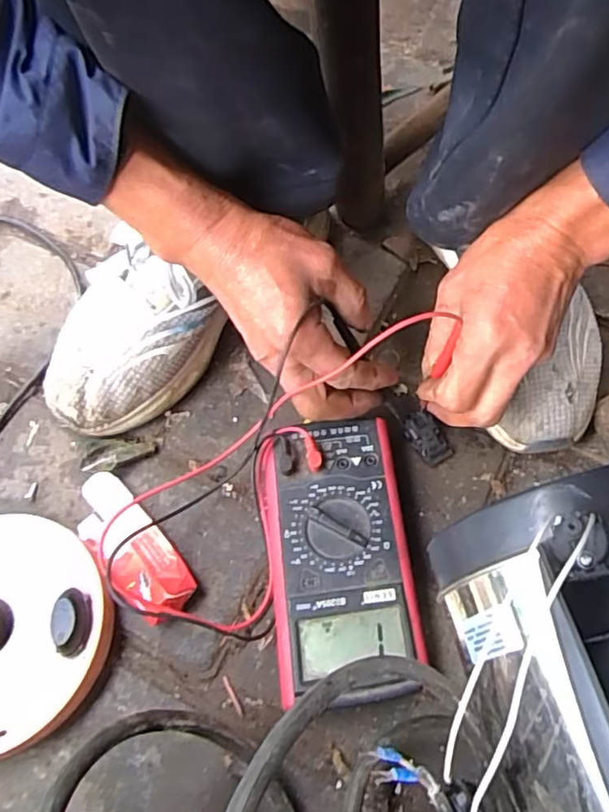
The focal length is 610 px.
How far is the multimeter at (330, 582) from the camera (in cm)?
39.8
